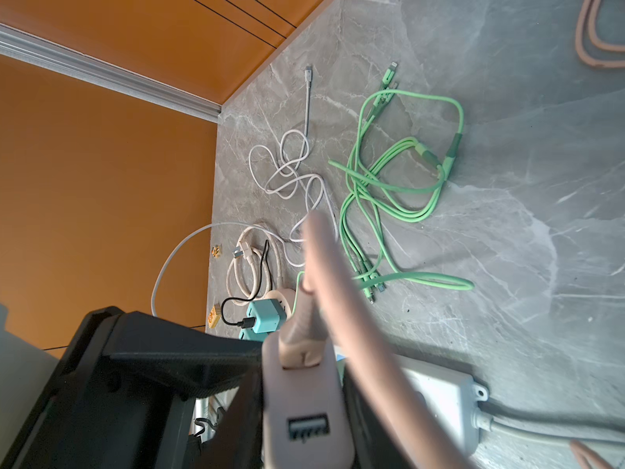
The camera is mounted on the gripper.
<question>What is the direct line distance between pixel (150, 34) and pixel (502, 80) (inches)? Tell me briefly.</question>
<answer>I'd say 25.4 inches.</answer>
<question>If you measured straight from pixel (140, 106) to pixel (598, 370) with a ruler, what would you get (inches)? Tell me briefly.</question>
<answer>They're about 36.3 inches apart.</answer>
<question>Relative to the camera, is pixel (140, 106) farther off than pixel (337, 122)? Write 1 for yes and 0 for no.</question>
<answer>1</answer>
